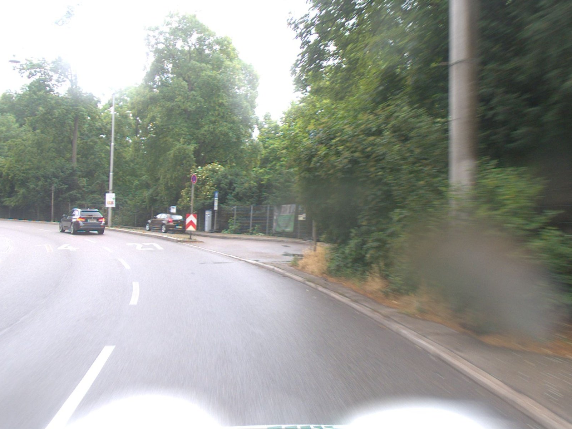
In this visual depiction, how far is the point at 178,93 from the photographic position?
48.5m

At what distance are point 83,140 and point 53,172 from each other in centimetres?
1311

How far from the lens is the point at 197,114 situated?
1963 inches

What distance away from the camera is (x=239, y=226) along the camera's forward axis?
139ft

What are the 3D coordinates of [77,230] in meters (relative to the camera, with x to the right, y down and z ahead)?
(-12.01, 0.86, 33.08)

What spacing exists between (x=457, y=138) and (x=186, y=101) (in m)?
49.8

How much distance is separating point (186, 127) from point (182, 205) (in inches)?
251

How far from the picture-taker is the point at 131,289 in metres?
11.4

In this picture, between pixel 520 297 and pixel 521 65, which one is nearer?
pixel 520 297

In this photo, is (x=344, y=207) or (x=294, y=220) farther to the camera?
(x=294, y=220)

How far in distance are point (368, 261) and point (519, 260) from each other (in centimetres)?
548

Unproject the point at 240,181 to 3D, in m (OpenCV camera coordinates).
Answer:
(-3.56, -2.51, 45.43)

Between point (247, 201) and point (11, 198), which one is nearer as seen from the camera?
point (247, 201)

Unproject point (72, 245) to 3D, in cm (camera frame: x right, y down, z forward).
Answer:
(-890, 124, 2404)

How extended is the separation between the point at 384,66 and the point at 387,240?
3231mm

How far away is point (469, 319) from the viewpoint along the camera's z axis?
721 centimetres

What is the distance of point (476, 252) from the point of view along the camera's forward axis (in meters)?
7.37

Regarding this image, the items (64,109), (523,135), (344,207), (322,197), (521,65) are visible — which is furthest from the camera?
(64,109)

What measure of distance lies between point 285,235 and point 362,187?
23.6m

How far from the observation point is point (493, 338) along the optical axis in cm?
665

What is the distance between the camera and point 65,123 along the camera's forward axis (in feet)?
196

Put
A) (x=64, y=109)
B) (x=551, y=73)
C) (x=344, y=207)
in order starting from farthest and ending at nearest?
1. (x=64, y=109)
2. (x=344, y=207)
3. (x=551, y=73)

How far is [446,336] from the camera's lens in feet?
22.4
